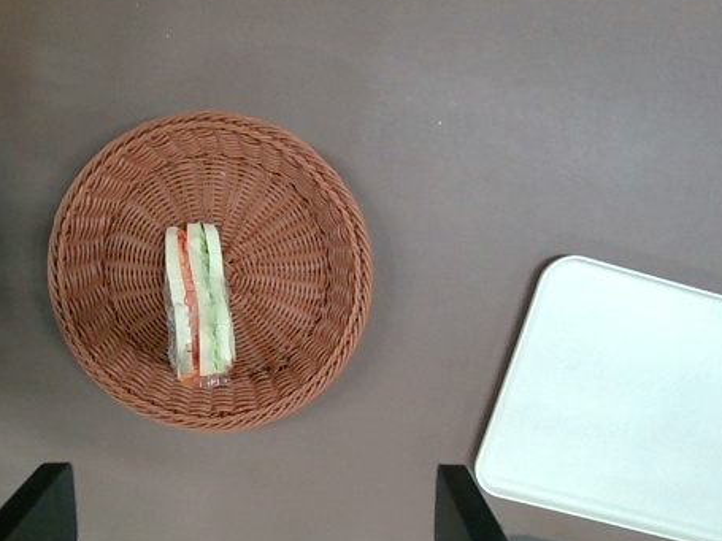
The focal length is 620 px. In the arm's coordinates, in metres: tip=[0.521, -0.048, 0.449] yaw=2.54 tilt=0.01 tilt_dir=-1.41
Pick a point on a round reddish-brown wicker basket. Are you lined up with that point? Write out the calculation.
Round reddish-brown wicker basket: pixel (232, 172)
Where the gripper would land: (293, 259)
Error right in the image ≈ -0.057 m
Error up in the image ≈ 0.082 m
Image right, in the arm's axes = (cos(yaw), sin(yaw)) = (cos(2.54), sin(2.54)) = (-0.824, 0.566)
Image up, in the arm's axes = (-sin(yaw), cos(yaw)) = (-0.566, -0.824)
Move = error right · image right + error up · image up = -0.057 · (-0.824, 0.566) + 0.082 · (-0.566, -0.824) = (0.001, -0.100) m
New position = tip + move = (0.521, -0.048) + (0.001, -0.100) = (0.522, -0.148) m
Distance to move = √(0.001² + (-0.100)²) = 0.100 m
Lined up (within 0.02 m)? 0.100 ≥ 0.02, so no
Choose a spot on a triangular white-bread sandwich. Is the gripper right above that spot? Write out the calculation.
Triangular white-bread sandwich: pixel (200, 330)
Where the gripper would land: (293, 259)
Error right in the image ≈ -0.077 m
Error up in the image ≈ -0.049 m
Image right, in the arm's axes = (cos(yaw), sin(yaw)) = (cos(2.54), sin(2.54)) = (-0.824, 0.566)
Image up, in the arm's axes = (-sin(yaw), cos(yaw)) = (-0.566, -0.824)
Move = error right · image right + error up · image up = -0.077 · (-0.824, 0.566) + (-0.049) · (-0.566, -0.824) = (0.091, -0.003) m
New position = tip + move = (0.521, -0.048) + (0.091, -0.003) = (0.612, -0.051) m
Distance to move = √(0.091² + (-0.003)²) = 0.091 m
Lined up (within 0.02 m)? 0.091 ≥ 0.02, so no
